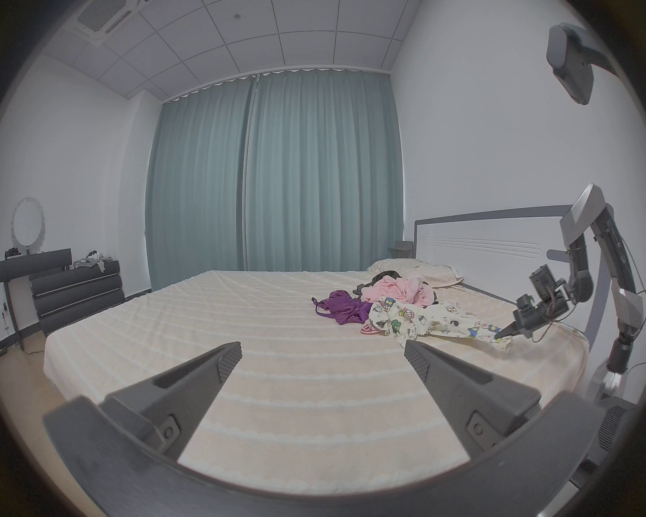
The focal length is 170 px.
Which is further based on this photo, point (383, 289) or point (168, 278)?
point (168, 278)

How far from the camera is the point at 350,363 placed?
394 millimetres

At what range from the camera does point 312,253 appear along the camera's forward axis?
1.798 m

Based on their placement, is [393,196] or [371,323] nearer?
[371,323]

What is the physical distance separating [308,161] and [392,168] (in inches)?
36.56

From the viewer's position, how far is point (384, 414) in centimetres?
23.8

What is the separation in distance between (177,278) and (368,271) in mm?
2264

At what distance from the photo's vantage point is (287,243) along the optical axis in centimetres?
178.5

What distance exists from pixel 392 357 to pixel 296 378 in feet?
0.817

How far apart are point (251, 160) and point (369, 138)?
4.356 feet

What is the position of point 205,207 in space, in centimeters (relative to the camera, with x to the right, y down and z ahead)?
(-132.1, -58.3, 170.9)

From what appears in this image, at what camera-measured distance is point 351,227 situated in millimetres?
1783

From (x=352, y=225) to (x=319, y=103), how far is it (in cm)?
149.3

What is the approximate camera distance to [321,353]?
1.428 ft

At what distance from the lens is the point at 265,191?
1714 millimetres

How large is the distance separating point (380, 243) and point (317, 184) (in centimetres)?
93.6

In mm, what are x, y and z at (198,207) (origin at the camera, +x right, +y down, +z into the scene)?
(-1433, -589, 1706)

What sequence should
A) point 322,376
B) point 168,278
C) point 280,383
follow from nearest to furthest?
point 280,383 < point 322,376 < point 168,278

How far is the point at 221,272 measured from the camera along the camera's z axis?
143.8 cm

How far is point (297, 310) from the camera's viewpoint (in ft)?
2.356

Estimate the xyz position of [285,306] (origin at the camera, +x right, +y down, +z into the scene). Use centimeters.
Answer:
(-16.8, 21.5, 76.4)

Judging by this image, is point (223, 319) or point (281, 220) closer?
point (223, 319)

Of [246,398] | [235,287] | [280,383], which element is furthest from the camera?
[235,287]
